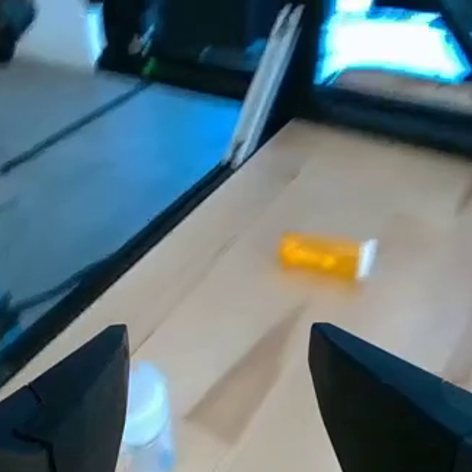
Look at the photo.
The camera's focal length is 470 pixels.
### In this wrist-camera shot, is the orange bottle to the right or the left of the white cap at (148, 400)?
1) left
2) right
2

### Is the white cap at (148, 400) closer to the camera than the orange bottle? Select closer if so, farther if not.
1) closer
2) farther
1

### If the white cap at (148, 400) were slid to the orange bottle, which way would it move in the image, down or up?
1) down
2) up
2

